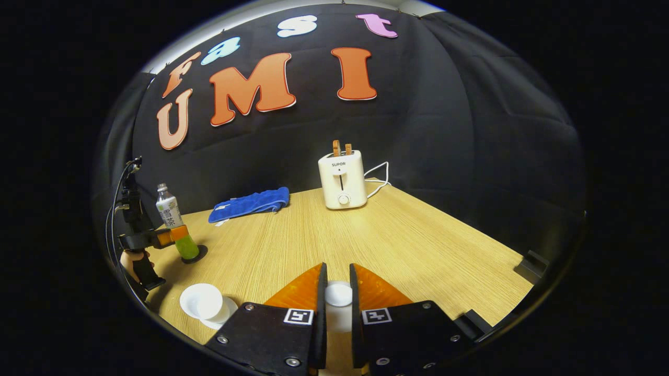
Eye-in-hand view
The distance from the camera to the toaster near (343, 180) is 18.2 in.
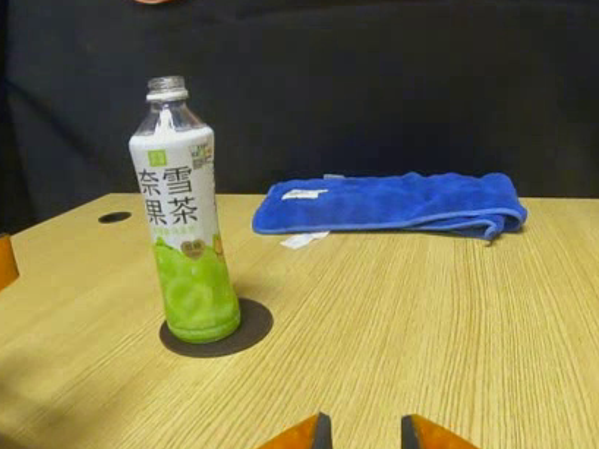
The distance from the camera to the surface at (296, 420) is 9.8 in.
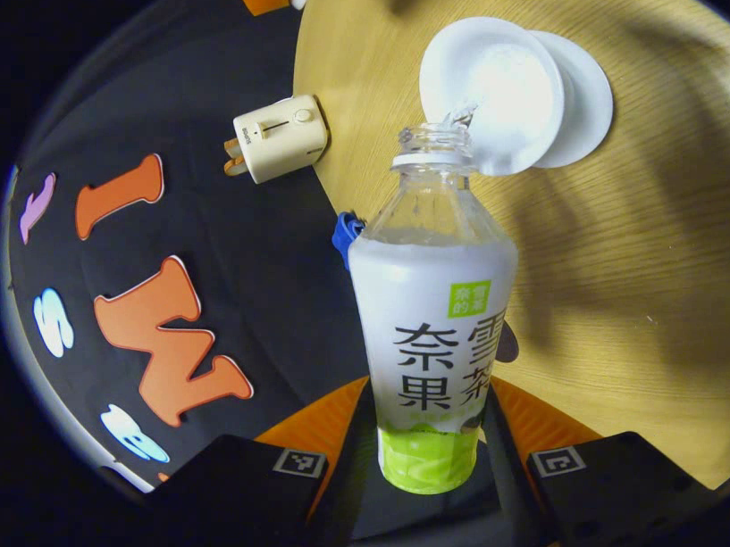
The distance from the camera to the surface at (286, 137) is 18.0 in.
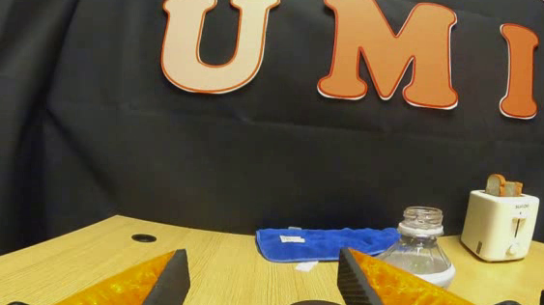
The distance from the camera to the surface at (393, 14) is 26.6 in.
